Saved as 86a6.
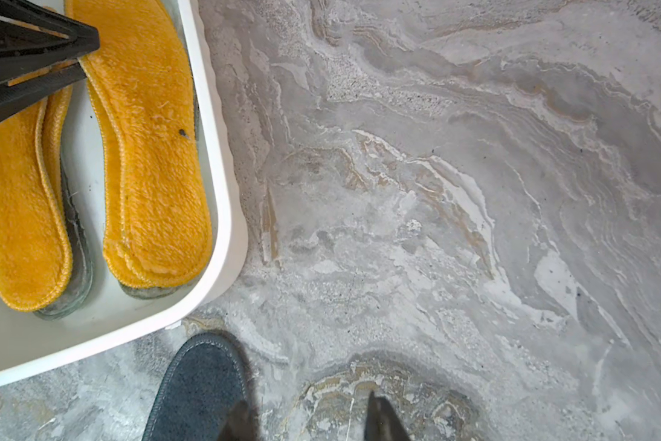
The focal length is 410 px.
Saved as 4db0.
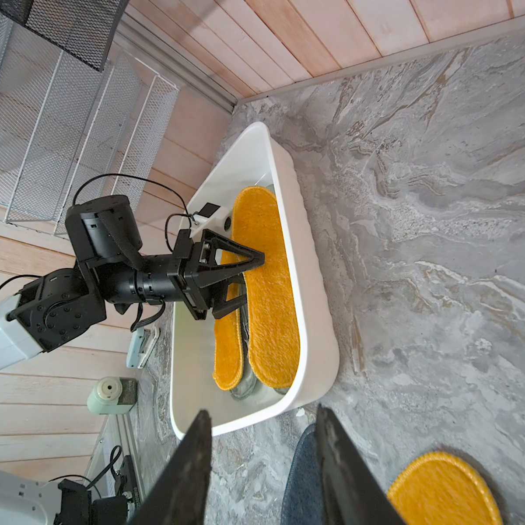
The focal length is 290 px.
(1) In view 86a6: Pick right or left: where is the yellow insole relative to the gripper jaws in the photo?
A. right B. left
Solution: B. left
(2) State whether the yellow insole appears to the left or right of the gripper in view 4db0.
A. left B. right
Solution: B. right
